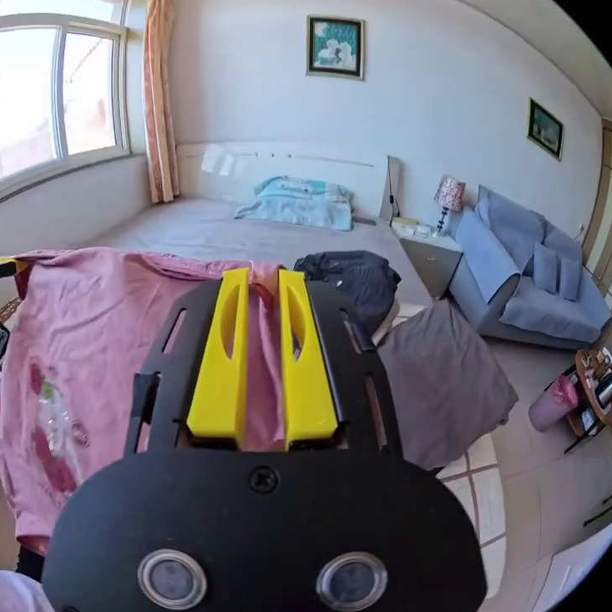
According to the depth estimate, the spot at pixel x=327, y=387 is 0.07 m from the camera.
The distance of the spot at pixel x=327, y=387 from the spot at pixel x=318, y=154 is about 2.09 m.
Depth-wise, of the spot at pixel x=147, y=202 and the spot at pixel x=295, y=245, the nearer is the spot at pixel x=295, y=245.
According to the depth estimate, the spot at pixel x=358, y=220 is 1.72 m from the camera.
